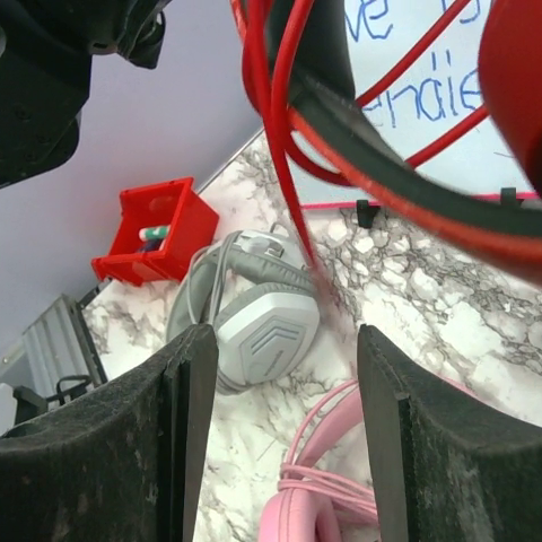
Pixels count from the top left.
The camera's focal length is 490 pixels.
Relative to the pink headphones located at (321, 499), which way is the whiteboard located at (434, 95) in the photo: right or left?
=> right
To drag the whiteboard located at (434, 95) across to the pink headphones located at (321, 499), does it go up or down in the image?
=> down
